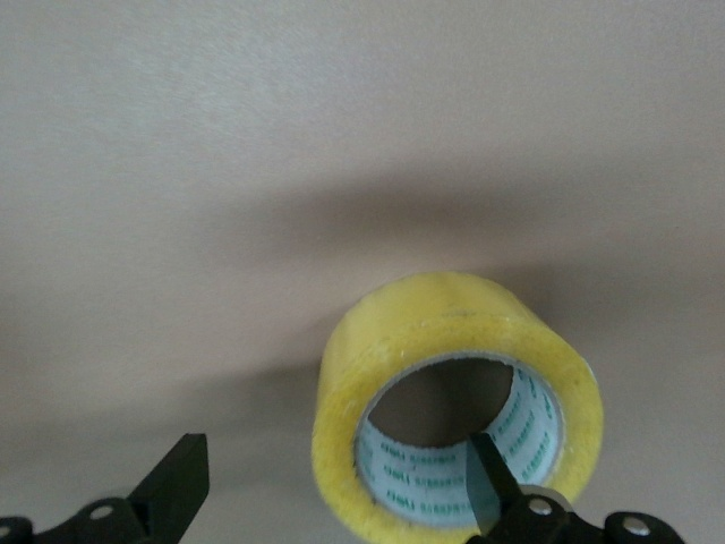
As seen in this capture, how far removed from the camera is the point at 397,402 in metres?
0.204

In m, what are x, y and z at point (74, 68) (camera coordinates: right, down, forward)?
(-0.105, -0.075, 0.157)

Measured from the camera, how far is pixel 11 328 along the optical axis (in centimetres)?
18.3

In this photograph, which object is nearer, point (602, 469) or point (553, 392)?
point (553, 392)

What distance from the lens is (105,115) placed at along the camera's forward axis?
0.532 ft

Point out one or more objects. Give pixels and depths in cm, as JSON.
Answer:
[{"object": "tape", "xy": [448, 322], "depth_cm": 14.3}]

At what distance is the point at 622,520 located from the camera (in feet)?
0.319

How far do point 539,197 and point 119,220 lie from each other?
171 mm

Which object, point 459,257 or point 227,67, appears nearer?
point 227,67

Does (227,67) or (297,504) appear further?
(297,504)

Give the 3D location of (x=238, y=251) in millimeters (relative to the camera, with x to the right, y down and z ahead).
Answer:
(-52, -11, 180)

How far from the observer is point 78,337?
7.33 inches

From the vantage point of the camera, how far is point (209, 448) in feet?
0.674

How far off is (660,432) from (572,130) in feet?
0.520

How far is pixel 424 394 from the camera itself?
0.668 feet

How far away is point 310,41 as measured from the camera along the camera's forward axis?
0.159 m

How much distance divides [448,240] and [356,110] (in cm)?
6.4
